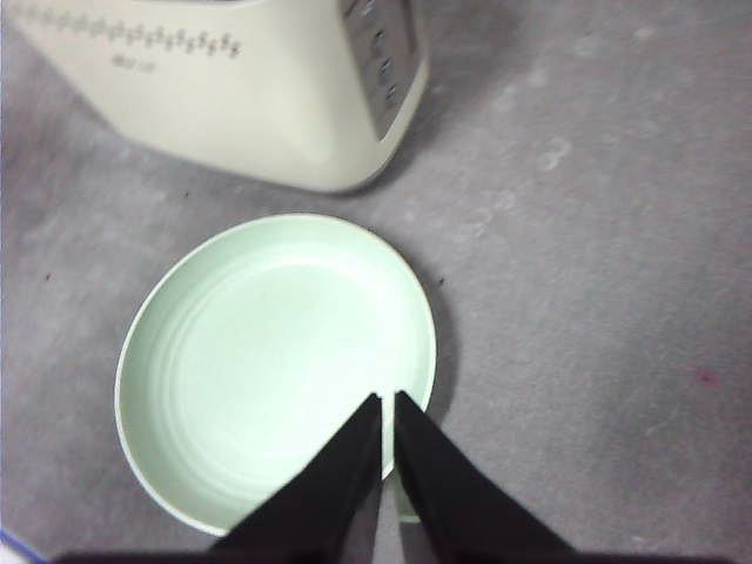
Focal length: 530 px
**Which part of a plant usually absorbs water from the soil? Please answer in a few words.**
The roots

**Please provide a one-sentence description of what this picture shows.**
A pale green plate lies on a grey surface beside a cream-coloured object with a dark side panel, with black gripper fingers visible at the bottom edge.

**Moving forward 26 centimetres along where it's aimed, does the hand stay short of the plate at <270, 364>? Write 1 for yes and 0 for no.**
0

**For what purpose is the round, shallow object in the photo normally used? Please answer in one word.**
Serving

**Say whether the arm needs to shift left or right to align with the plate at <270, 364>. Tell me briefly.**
Hmm, left.

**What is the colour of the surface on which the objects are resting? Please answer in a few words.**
Mostly grey

